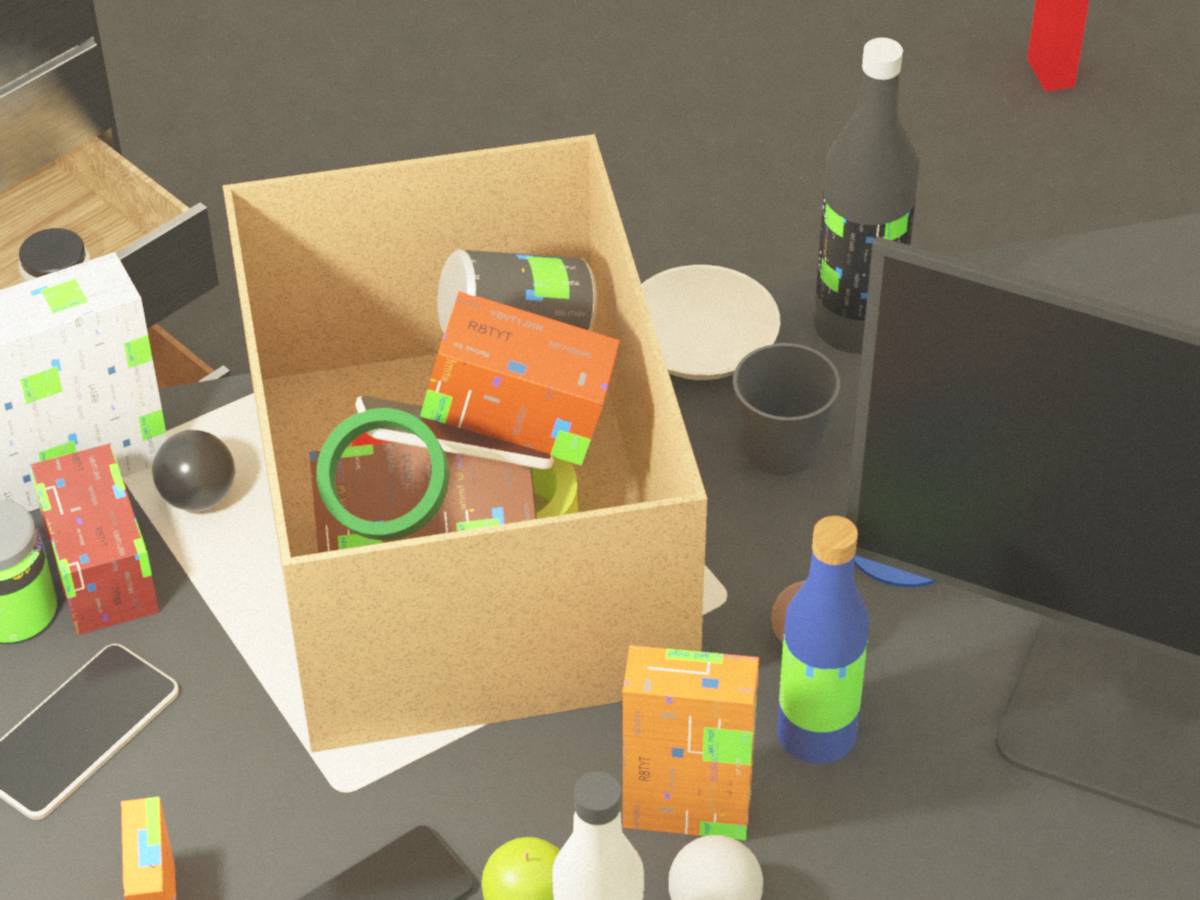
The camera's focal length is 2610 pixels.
the spot at pixel x=247, y=279 range from camera: 7.0 ft
line length the bowl seen at x=709, y=319 to the box seen at x=94, y=538: 1.9 ft
deeper of the box seen at x=94, y=538 and the spot at pixel x=215, y=187: The spot at pixel x=215, y=187
